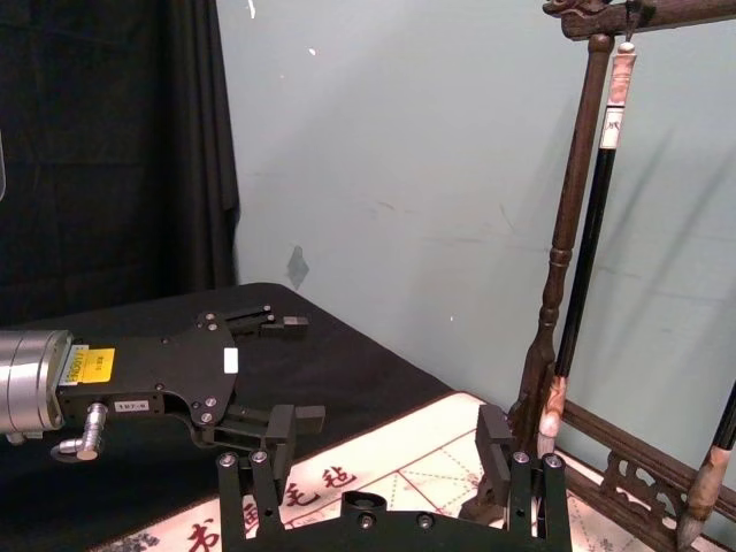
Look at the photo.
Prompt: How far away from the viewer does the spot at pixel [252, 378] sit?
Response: 49.6 cm

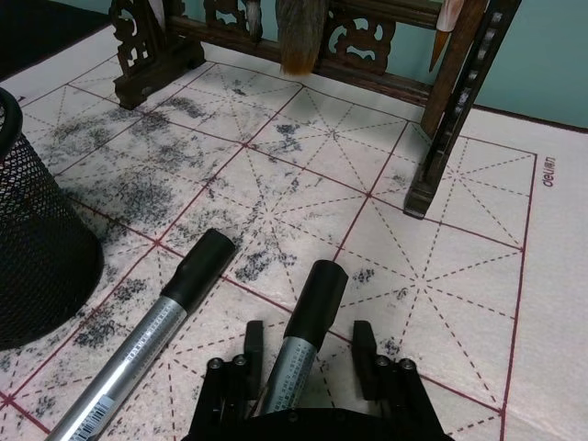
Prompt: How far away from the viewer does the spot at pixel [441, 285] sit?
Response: 20.0 cm

